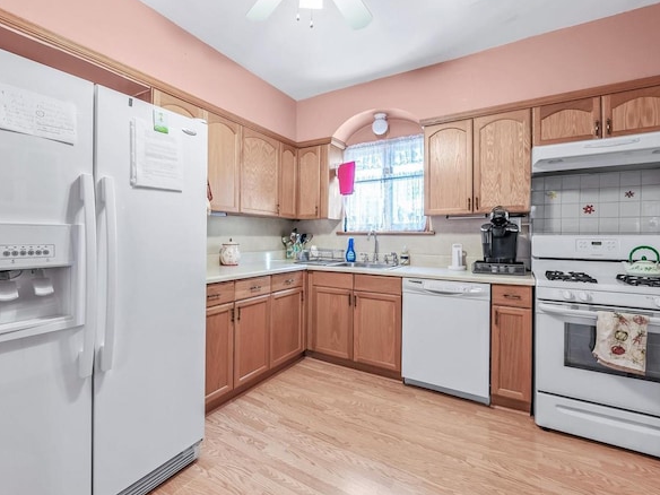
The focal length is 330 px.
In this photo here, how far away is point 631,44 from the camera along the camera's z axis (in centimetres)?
229

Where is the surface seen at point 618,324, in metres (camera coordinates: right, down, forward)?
(1.54, 0.41, 1.81)

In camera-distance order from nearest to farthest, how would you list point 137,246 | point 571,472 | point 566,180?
point 137,246 → point 571,472 → point 566,180

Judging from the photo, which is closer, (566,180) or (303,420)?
(303,420)

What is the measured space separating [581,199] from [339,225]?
212cm

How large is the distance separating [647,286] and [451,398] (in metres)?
1.35

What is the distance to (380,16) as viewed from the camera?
226 centimetres

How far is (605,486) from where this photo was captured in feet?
5.26

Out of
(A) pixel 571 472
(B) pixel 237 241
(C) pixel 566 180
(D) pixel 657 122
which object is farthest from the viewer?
(B) pixel 237 241

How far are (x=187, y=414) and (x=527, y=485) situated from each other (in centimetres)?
166

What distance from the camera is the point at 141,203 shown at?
4.44ft

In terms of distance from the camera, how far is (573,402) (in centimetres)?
196

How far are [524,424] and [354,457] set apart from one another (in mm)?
1148

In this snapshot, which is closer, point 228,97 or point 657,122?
point 657,122

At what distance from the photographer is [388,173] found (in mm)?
3411

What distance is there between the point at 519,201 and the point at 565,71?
1.00 meters

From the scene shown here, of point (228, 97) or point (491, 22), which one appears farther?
point (228, 97)

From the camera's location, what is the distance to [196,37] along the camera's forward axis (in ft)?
8.11

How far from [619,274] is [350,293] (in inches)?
72.8

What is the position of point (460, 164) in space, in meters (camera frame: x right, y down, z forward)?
(1.08, -0.70, 2.76)

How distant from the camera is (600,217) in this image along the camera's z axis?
246cm

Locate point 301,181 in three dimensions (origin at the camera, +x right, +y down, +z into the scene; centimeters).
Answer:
(-32, -73, 355)

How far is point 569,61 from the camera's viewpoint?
8.05 feet
